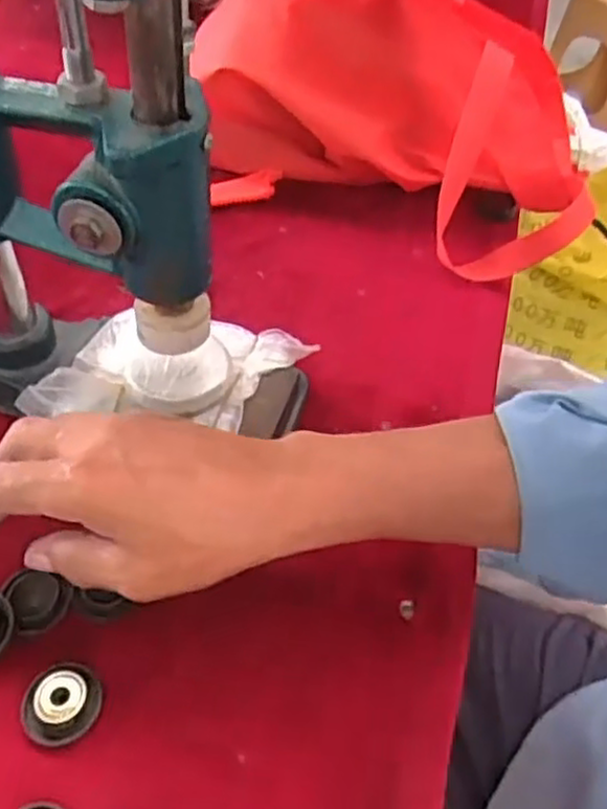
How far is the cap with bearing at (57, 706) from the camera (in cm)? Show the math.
Opposite edges: (62, 664), (62, 748)
Physical size ≈ 3.7 cm
Size in pixels = 748 - 664 = 84 px
Focal length ≈ 750 px
Depth = focal length × physical size / size in pixels = 750 × 3.7 / 84 = 33.0 cm
